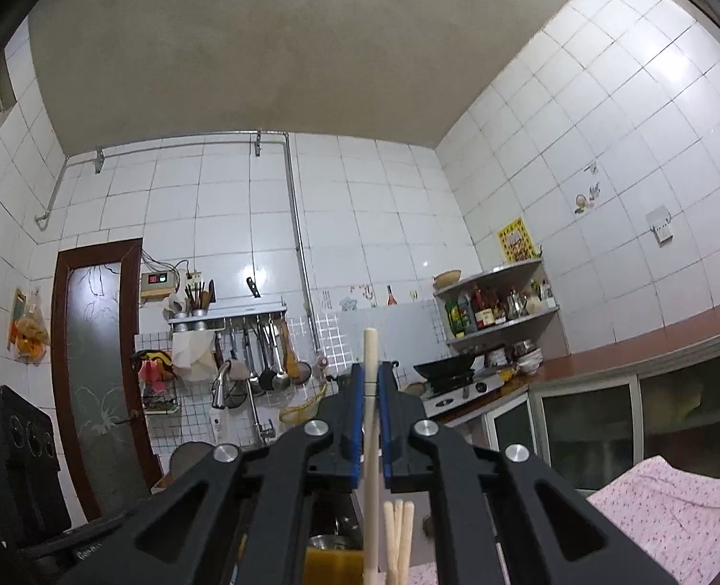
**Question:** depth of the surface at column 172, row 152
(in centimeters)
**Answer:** 152.5 cm

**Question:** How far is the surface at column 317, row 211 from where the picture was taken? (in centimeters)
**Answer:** 176.4 cm

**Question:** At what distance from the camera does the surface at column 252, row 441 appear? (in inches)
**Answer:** 46.8 in

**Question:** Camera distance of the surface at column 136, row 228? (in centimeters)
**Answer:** 130.2 cm

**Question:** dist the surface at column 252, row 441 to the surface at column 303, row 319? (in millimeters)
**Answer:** 670 mm

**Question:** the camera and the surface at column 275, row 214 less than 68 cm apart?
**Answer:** no

